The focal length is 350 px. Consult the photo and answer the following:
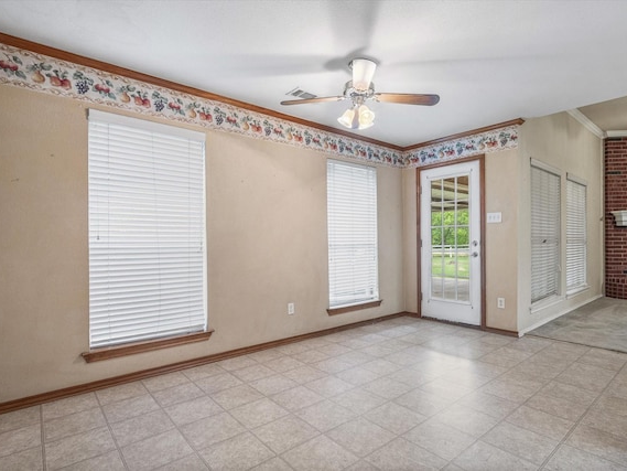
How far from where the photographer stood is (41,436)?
2.06 metres

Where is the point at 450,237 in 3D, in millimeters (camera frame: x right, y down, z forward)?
(1775, 29, 4559)

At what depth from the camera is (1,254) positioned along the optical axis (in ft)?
7.60

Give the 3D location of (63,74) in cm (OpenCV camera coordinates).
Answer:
(-178, -115, 255)

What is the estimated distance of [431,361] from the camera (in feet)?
10.5

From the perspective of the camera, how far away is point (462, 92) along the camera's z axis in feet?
10.3

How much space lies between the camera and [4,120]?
234cm

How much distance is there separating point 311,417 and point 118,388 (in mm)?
1501

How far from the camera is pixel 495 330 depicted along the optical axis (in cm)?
405

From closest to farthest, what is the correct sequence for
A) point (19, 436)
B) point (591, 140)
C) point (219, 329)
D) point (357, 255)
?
point (19, 436) → point (219, 329) → point (357, 255) → point (591, 140)

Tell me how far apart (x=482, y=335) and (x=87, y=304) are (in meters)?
3.86

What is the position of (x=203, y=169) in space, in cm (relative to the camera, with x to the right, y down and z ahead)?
(-100, -60, 322)

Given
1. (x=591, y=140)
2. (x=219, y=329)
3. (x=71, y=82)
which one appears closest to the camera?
(x=71, y=82)

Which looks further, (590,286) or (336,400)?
(590,286)

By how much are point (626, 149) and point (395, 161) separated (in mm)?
4389

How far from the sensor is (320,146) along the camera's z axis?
4.12m

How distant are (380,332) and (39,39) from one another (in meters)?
4.00

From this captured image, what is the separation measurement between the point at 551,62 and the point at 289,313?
3.17 meters

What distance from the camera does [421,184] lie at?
4.90m

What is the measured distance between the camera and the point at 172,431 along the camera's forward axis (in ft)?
6.84

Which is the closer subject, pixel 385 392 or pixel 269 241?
pixel 385 392

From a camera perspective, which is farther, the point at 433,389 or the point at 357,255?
the point at 357,255

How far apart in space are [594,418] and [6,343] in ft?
12.3
